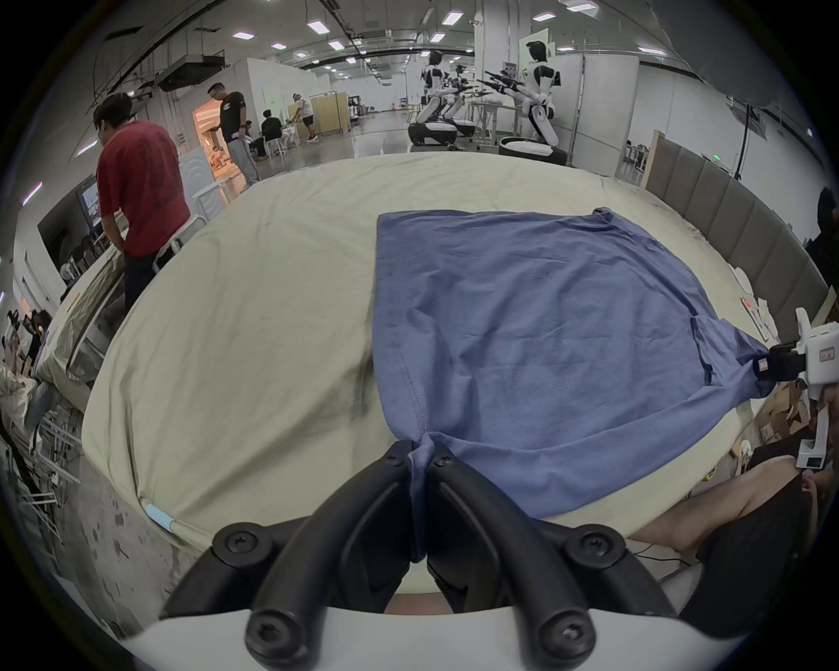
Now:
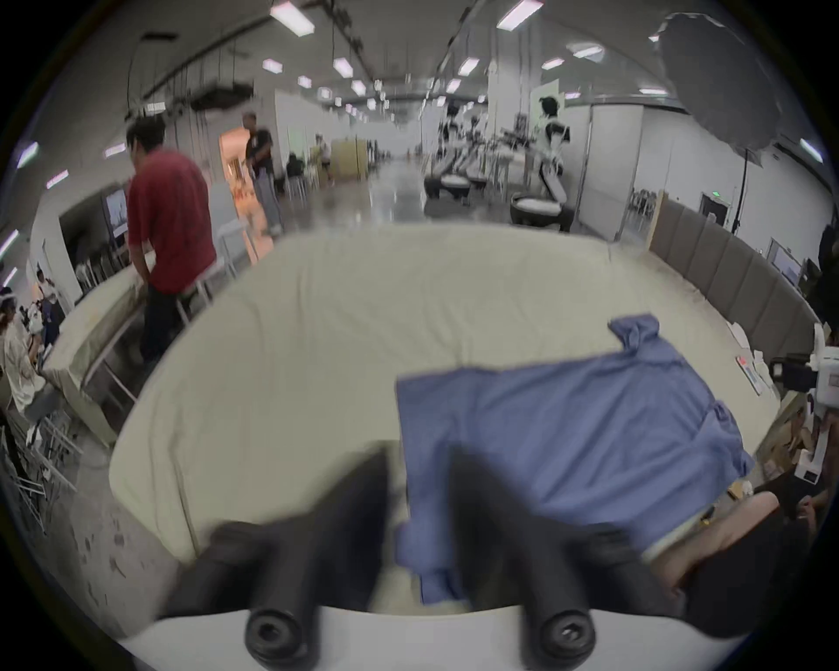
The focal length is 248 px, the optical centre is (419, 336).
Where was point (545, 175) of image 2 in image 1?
[535, 118]
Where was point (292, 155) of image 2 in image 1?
[268, 112]
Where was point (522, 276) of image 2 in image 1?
[507, 187]
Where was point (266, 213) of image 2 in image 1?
[245, 175]
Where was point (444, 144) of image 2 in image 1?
[428, 92]
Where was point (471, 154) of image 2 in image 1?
[457, 101]
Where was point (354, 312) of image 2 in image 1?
[316, 223]
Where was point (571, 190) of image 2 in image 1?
[563, 136]
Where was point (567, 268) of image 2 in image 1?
[557, 187]
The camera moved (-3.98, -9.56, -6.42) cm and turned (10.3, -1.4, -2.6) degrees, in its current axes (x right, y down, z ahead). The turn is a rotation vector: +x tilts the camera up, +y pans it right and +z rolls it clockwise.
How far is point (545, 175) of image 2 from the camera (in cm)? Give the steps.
Match in image 1: (535, 118)
Lens distortion: too large to triangulate
Depth by eye ≈ 210.3 cm
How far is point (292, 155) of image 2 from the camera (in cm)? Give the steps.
Match in image 1: (268, 112)
Lens distortion: too large to triangulate
Depth by eye ≈ 429.0 cm
